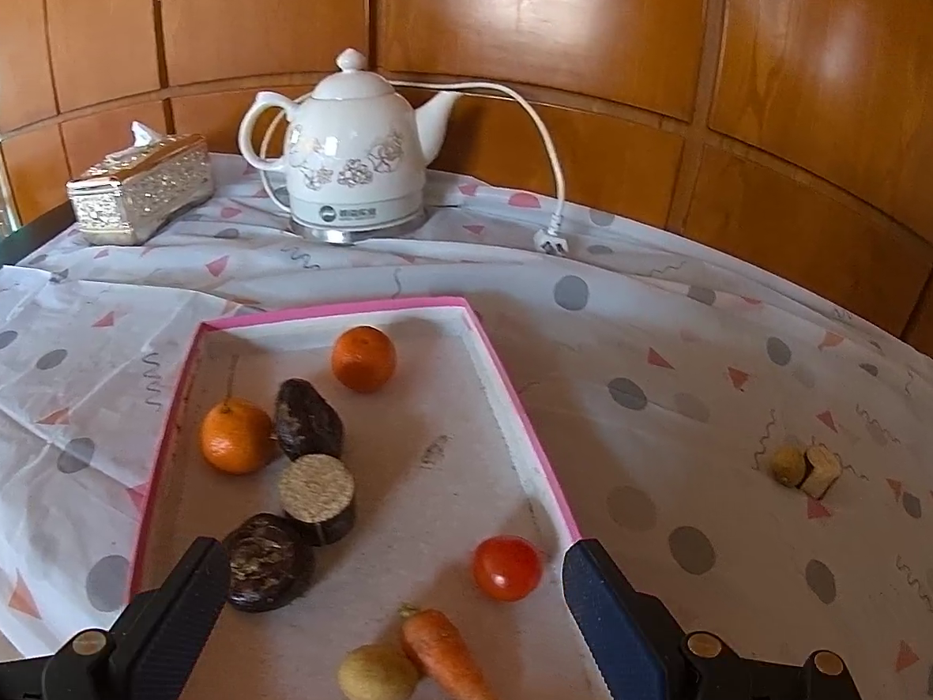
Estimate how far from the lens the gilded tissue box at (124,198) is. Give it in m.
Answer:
0.466 m
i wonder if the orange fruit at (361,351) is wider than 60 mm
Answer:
no
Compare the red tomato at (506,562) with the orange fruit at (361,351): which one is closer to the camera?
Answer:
the red tomato
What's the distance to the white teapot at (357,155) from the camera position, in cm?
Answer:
41.5 cm
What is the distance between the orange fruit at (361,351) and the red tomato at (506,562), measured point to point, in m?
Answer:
0.148 m
